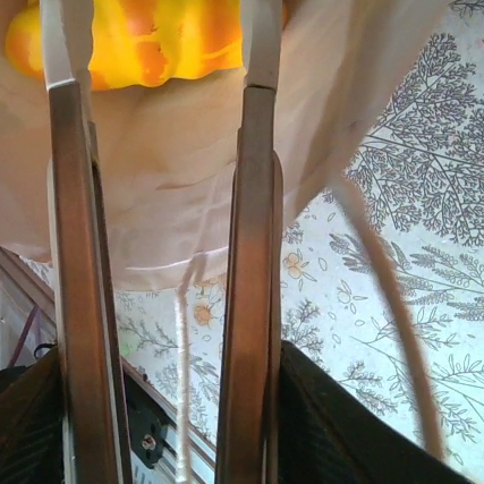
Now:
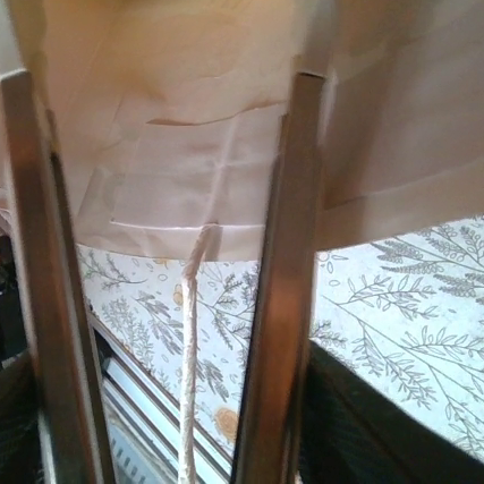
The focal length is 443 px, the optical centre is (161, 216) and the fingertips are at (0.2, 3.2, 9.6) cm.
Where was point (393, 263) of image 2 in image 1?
[408, 296]
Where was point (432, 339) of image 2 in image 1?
[460, 367]
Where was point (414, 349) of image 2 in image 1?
[445, 380]
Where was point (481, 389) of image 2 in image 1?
out of view
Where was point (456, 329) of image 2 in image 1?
[479, 354]
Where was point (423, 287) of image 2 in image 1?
[439, 316]
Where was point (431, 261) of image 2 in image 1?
[441, 290]
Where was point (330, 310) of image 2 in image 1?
[361, 350]
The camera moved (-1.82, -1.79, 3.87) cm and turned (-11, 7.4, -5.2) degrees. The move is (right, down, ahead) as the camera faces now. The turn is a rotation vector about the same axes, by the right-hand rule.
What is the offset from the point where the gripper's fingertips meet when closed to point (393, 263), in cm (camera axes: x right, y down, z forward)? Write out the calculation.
Same point in image 1: (408, 296)
Lens distortion: small
Corrected for the turn = (408, 296) rotated by (11, -7.4, 5.2) degrees = (330, 226)
Parallax in x = 330 − 393 = -63 px
Pixels from centre = 330 − 161 = 169 px
Depth = (focal length × move right − pixels from centre × move ahead) / parallax = (443 × (-1.82) − 169 × 3.87) / (-63) = (-806.26 − 654.03) / (-63) = -1460.29 / (-63) = 23.2 cm
Right of the camera ≈ 12.3 cm
Down from the camera ≈ 2.5 cm
From the fingertips = (right, down, depth) − fingertips = (12.3, 2.5, 23.2) − (0.2, 3.2, 9.6) = (12.1, -0.7, 13.6) cm
Between the fingers? no
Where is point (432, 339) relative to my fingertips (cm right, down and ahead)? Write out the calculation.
Same point in image 1: (460, 367)
Lens distortion: small
Corrected for the turn = (460, 367) rotated by (11, -7.4, 5.2) degrees = (362, 290)
Parallax in x = 362 − 432 = -70 px
Pixels from centre = 362 − 161 = 201 px
Depth = (focal length × move right − pixels from centre × move ahead) / parallax = (443 × (-1.82) − 201 × 3.87) / (-70) = (-806.26 − 777.87) / (-70) = -1584.13 / (-70) = 22.6 cm
Right of the camera ≈ 14.0 cm
Down from the camera ≈ 6.4 cm
From the fingertips = (right, down, depth) − fingertips = (14.0, 6.4, 22.6) − (0.2, 3.2, 9.6) = (13.8, 3.2, 13.0) cm
Between the fingers? no
